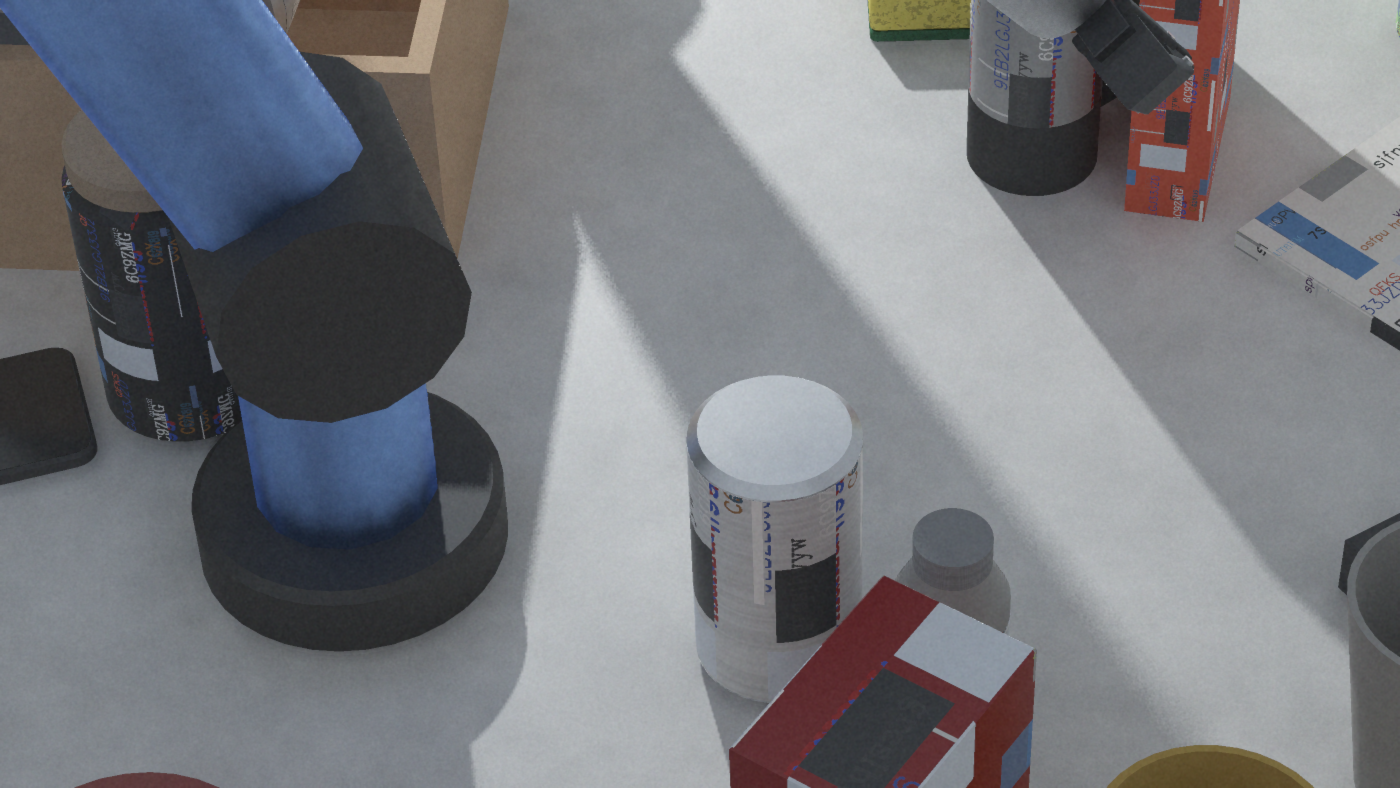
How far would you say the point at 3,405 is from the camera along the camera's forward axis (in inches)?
57.81

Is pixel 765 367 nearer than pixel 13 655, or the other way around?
pixel 13 655

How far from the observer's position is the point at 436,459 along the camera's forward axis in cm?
140.0

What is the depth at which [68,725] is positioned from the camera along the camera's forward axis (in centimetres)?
135.0

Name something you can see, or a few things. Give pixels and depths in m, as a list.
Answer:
- can [772, 527]: 1.272 m

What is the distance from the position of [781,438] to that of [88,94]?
0.284m

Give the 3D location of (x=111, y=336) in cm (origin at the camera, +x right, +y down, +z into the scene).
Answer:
(-24.3, -2.4, 142.1)

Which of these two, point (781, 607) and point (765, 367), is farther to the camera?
point (765, 367)

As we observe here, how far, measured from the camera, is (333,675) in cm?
136.4

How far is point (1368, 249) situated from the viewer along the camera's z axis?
1512mm

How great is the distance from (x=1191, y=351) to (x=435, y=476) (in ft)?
1.106

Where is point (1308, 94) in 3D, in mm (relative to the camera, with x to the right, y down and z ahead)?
(283, -140, 1603)

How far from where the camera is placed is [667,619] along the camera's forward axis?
1.380 meters

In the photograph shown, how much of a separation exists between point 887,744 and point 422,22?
47.7cm

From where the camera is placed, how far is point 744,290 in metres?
1.518

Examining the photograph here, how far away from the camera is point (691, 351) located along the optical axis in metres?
1.491

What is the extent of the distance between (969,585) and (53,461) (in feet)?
1.353
